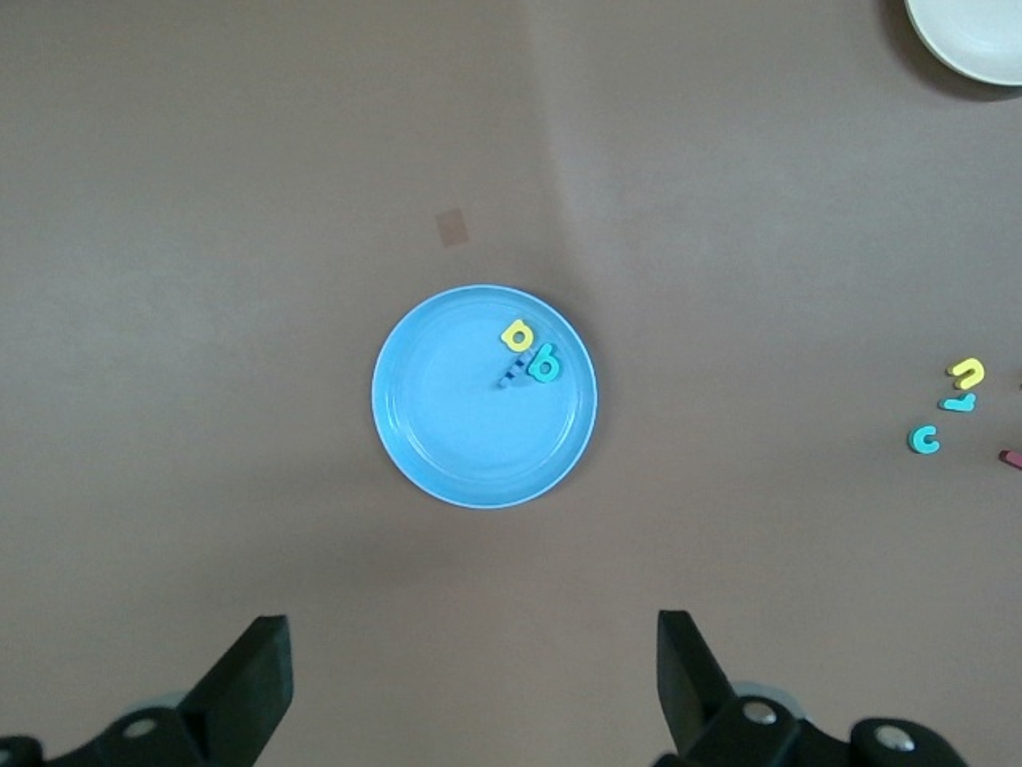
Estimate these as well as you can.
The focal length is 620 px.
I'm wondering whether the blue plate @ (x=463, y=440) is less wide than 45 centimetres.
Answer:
yep
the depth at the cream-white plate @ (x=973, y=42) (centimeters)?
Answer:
51.3 centimetres
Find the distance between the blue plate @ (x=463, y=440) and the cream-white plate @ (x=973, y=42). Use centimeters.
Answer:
54.7 centimetres
